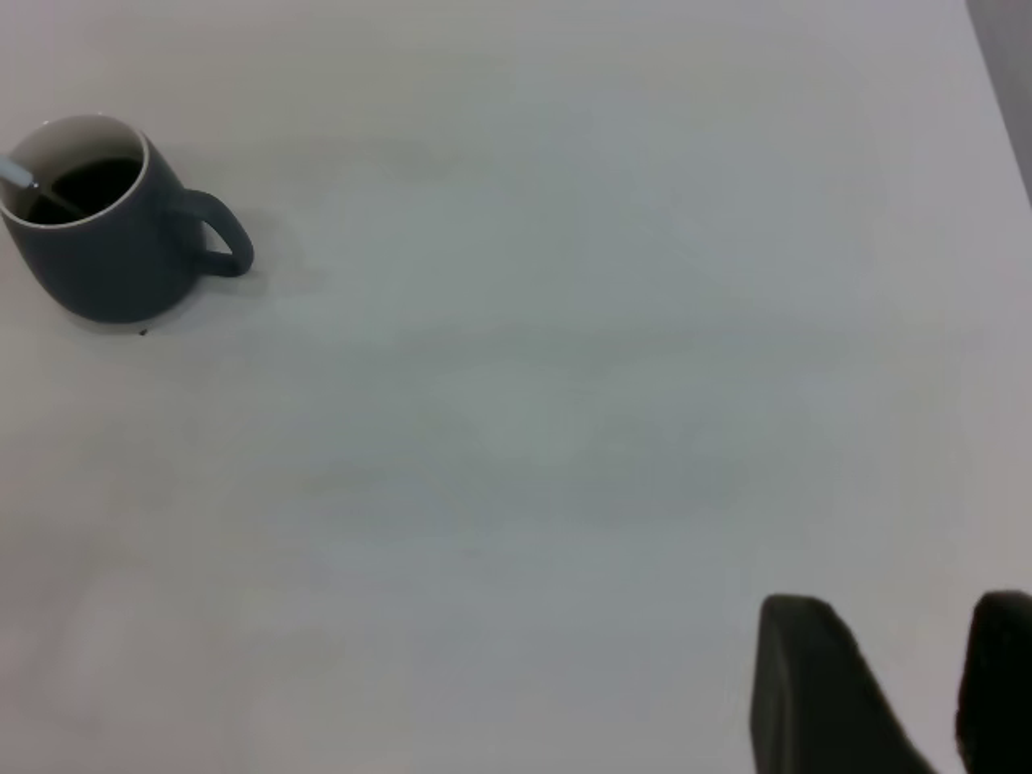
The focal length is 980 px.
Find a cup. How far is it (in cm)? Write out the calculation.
Position in the image: (105, 242)
Opposite edges: (36, 276), (175, 176)
Apparent size = √((175 − 36)² + (276 − 176)²) = 171 px
Physical size ≈ 9.3 cm
Distance = focal length × physical size / apparent size = 980 × 9.3 / 171 = 53.3 cm
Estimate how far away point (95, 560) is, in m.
0.493
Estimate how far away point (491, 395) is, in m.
0.536
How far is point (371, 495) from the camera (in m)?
0.508
